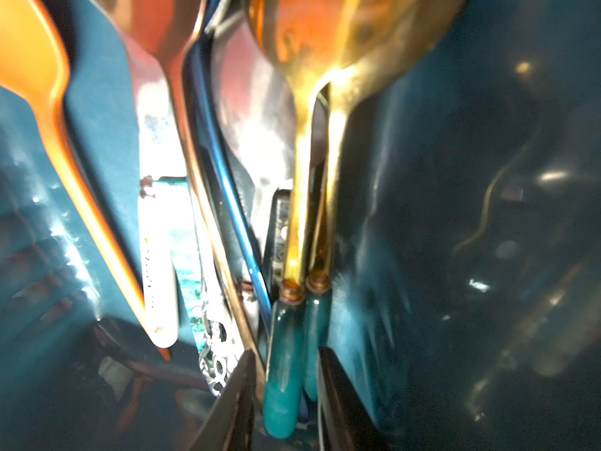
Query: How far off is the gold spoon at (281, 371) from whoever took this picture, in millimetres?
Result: about 93mm
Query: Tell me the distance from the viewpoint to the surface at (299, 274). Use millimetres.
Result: about 75mm
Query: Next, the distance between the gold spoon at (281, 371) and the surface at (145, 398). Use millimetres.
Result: about 99mm
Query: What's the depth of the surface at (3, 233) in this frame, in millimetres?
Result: about 91mm
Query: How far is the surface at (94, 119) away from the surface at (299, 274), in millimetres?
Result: about 84mm
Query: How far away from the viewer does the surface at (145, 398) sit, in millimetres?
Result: about 137mm
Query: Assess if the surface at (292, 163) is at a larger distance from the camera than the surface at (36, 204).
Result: no
